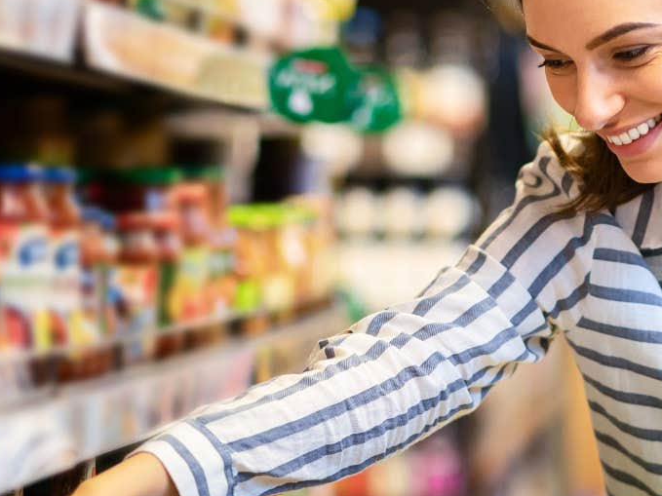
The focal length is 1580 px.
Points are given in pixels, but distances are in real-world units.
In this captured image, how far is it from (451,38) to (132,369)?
274cm

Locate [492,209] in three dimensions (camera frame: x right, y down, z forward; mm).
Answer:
(468, -114, 4560)

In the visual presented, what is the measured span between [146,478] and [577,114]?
1.60 feet

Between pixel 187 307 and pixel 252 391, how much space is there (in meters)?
0.93

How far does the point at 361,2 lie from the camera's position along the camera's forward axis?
4573 millimetres

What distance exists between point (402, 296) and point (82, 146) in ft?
6.70

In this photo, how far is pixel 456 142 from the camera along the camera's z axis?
14.6 ft

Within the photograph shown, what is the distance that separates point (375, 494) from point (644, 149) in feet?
9.76

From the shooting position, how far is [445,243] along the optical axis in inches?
173

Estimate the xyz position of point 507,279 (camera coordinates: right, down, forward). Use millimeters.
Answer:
(170, 30, 1518)

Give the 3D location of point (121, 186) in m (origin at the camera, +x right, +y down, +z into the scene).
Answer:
(-0.28, -0.08, 2.20)

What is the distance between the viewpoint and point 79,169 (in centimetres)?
223

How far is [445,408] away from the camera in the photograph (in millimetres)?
1460

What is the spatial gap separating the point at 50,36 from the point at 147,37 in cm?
33

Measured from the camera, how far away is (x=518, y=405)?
5418 millimetres

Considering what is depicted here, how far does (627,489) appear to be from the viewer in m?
1.62

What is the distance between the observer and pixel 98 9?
181 cm

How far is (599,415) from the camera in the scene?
1.63 metres
